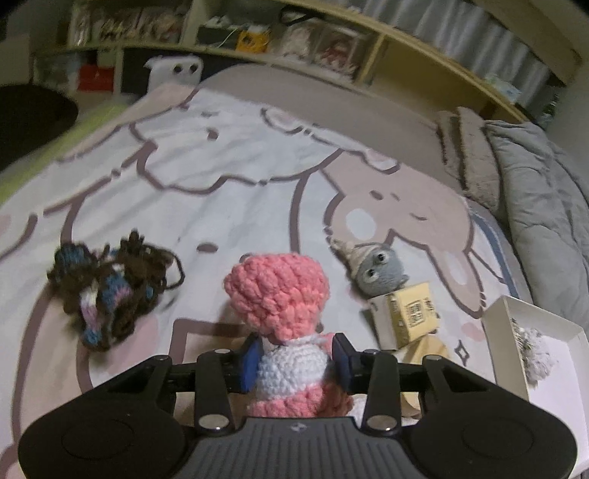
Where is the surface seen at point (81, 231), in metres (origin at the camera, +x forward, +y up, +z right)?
(0.214, 0.014, -0.200)

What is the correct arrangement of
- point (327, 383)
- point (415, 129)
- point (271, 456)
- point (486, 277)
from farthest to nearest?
point (415, 129) > point (486, 277) > point (327, 383) > point (271, 456)

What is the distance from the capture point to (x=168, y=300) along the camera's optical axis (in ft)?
0.685

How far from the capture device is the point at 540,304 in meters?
0.431

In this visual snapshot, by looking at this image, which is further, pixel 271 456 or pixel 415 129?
pixel 415 129

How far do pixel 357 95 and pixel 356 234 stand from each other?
79.4cm

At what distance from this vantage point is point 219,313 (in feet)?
0.719

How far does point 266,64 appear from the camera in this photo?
931 mm

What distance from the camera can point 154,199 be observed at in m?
0.280

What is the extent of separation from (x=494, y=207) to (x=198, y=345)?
0.851 m

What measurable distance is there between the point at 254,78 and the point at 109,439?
886mm

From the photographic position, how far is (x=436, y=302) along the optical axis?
324 mm

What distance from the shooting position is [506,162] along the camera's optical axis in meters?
0.636

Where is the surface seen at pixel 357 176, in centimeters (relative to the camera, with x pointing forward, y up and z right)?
(46.8, 10.7, 10.5)

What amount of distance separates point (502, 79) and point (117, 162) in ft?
4.663

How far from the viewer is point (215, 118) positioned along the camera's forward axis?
45.2 cm

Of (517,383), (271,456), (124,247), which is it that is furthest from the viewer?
(517,383)

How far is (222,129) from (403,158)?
45.0 centimetres

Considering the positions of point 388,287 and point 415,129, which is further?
point 415,129

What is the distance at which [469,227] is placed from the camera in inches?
18.86

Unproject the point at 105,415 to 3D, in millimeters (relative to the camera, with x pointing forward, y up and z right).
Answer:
(49, -42, -48)

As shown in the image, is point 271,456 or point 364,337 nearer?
point 271,456

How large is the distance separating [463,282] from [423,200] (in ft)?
0.601
